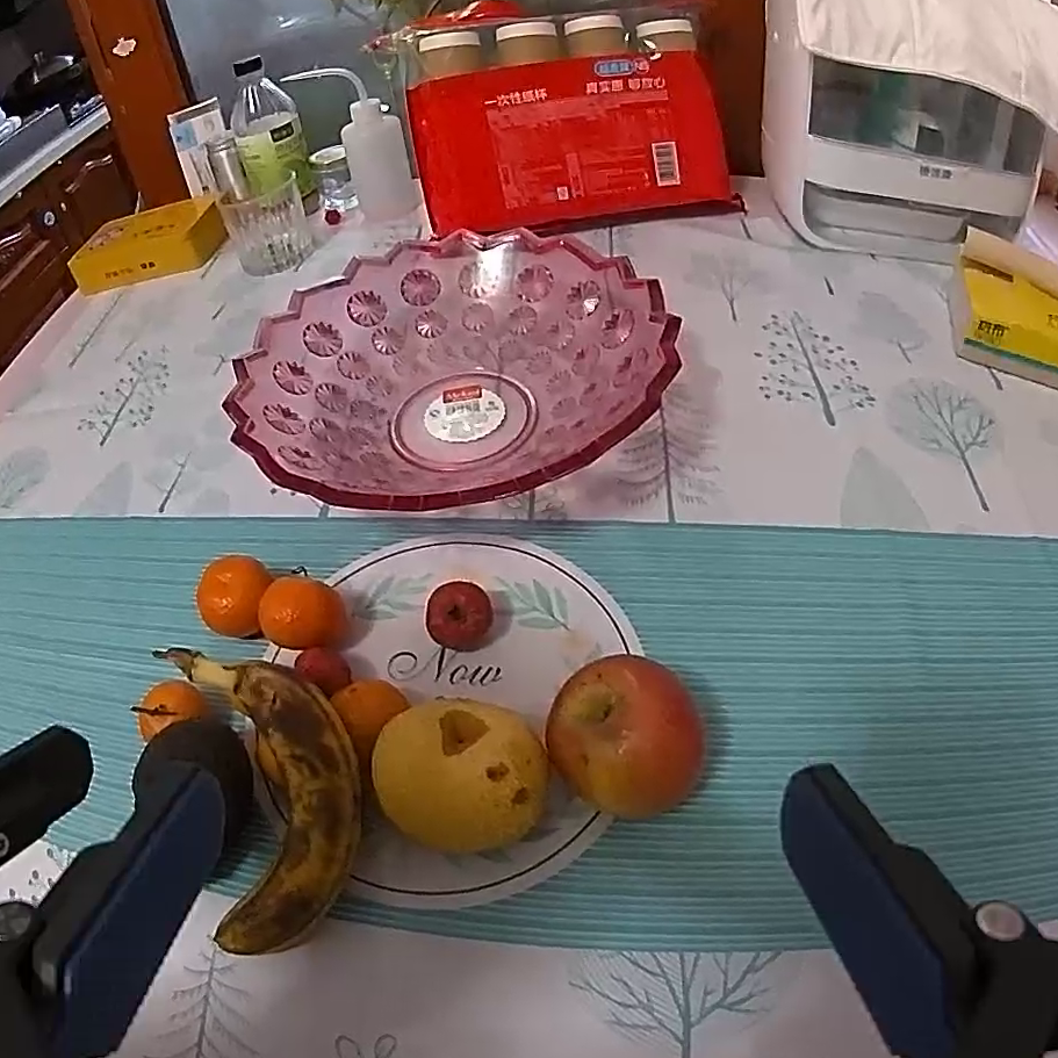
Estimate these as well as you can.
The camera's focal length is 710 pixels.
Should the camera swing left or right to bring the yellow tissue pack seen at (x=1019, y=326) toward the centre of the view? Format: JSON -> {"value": "right"}
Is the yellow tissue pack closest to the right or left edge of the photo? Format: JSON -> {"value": "right"}
